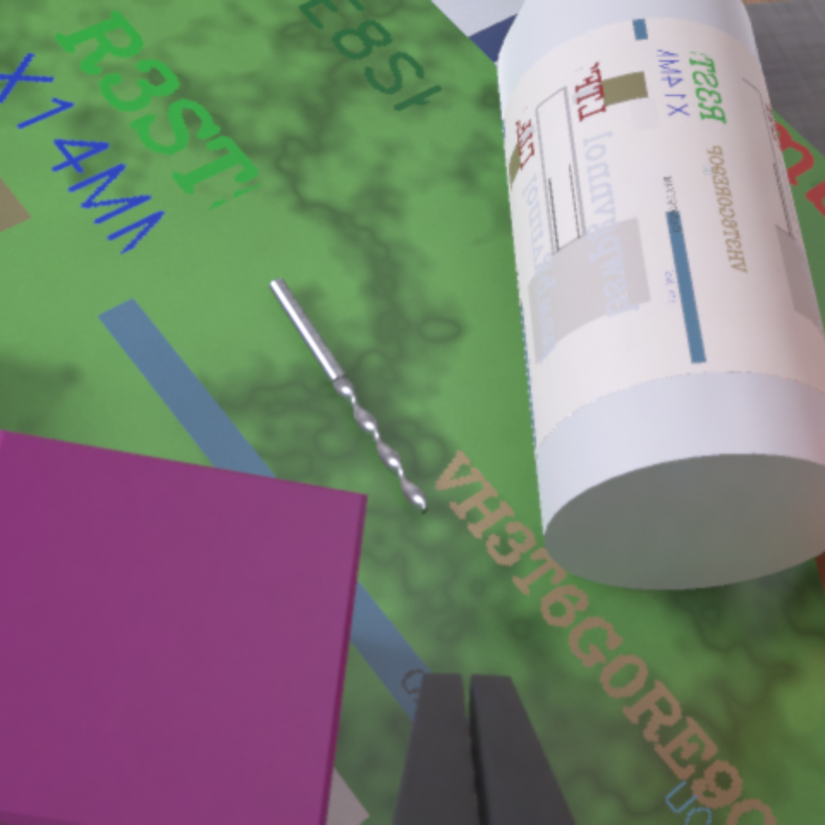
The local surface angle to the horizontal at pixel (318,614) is 0 deg.
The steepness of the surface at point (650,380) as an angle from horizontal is 34 deg.
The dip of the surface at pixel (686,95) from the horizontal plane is 2 deg.
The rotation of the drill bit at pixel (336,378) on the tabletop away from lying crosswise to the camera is 58 deg.
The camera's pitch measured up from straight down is 33 deg.
